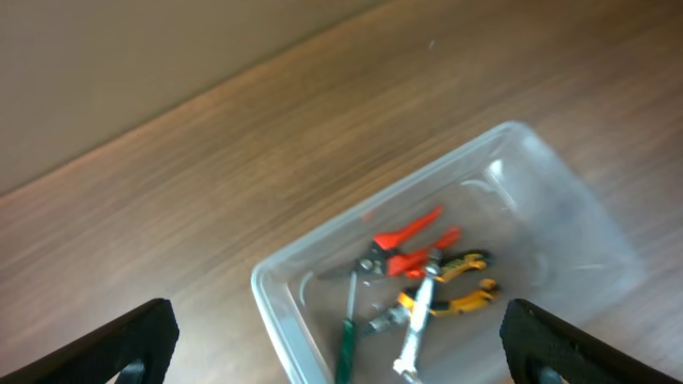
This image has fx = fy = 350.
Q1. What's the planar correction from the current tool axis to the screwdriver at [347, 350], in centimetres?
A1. Move the gripper 0.6 centimetres to the right and 24.7 centimetres down.

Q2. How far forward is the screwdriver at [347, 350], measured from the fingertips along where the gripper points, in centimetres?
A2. Roughly 19.2 centimetres ahead of the tips.

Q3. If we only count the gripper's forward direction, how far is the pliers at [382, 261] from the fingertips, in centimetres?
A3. 25.4 centimetres more.

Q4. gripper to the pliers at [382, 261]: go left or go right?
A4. The answer is right.

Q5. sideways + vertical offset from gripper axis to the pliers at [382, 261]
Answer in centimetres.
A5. In the gripper frame, pointing the fingers straight at the pliers at [382, 261] calls for a shift of 4.6 centimetres to the right and 17.5 centimetres down.

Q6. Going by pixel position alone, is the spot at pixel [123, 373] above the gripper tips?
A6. No.

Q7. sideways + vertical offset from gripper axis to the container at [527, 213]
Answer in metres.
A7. Aligning the claw with the container at [527, 213] in gripper coordinates takes 0.225 metres to the right and 0.135 metres down.

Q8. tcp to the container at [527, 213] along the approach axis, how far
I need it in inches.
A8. Around 11.6 inches to go.

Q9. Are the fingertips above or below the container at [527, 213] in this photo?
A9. The fingertips appear below the container at [527, 213] in the photo.

